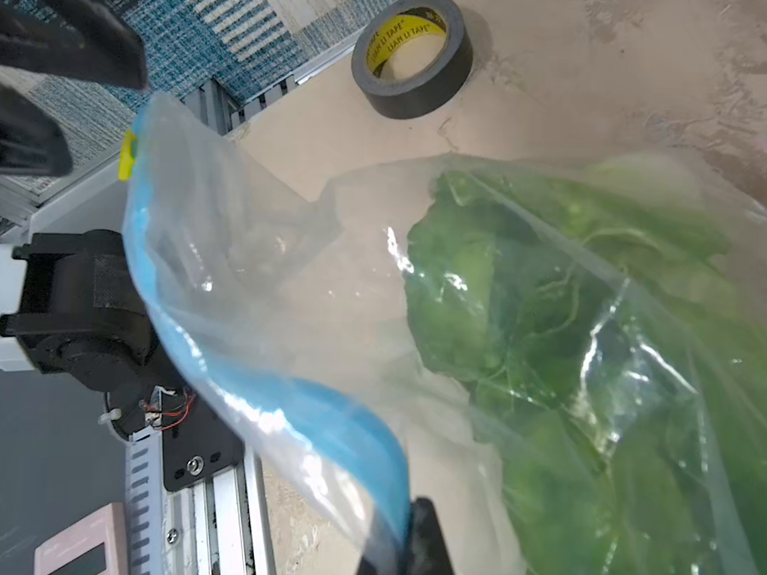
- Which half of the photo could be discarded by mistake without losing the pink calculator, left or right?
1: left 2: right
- 2
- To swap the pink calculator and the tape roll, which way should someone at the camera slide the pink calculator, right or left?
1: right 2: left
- 1
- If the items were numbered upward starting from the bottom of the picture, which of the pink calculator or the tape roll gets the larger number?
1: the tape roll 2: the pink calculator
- 1
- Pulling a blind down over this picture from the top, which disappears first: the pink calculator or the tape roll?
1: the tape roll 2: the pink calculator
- 1
